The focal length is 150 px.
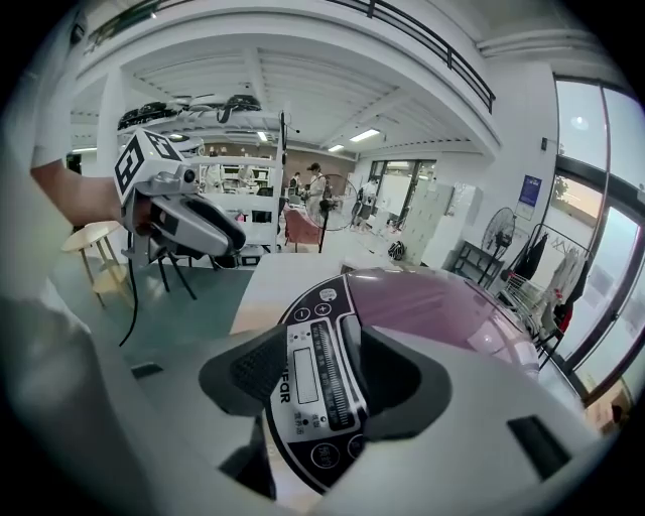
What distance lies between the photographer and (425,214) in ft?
9.17

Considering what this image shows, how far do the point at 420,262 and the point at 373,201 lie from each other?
2868 millimetres

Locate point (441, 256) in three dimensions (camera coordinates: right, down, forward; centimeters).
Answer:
(214.6, 4.6, 238.1)

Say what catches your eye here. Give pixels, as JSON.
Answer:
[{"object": "control panel", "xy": [317, 404]}]

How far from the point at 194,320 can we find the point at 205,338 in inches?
8.37

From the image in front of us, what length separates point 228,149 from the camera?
4.55 m

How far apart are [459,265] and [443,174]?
1.99 metres

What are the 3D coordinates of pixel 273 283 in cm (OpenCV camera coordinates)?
(-16.5, 9.8, 48.3)

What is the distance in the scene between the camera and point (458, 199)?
7.047ft

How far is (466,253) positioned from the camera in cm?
223.9

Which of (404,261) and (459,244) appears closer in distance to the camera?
(459,244)

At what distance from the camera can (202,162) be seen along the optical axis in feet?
3.43

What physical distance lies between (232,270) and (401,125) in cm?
413.0

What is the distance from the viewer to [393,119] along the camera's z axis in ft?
7.69

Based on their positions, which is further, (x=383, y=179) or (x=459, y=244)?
(x=383, y=179)

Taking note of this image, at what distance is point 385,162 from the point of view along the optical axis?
15.341ft

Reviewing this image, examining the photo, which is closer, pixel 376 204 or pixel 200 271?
pixel 200 271

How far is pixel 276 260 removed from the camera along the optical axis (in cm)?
61.7
